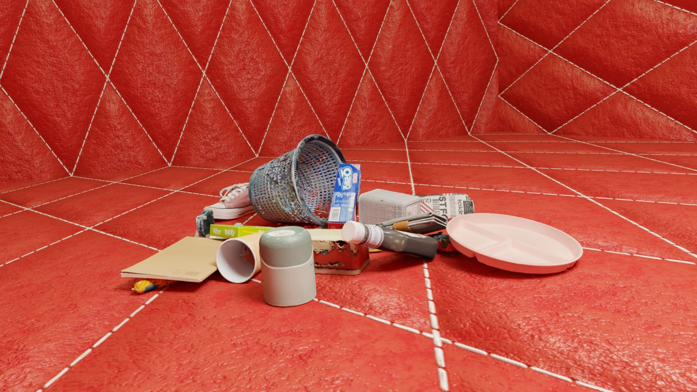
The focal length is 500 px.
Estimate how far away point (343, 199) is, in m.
1.103
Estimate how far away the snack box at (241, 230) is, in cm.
106.6
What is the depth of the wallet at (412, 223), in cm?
97.4
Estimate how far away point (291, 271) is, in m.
0.744
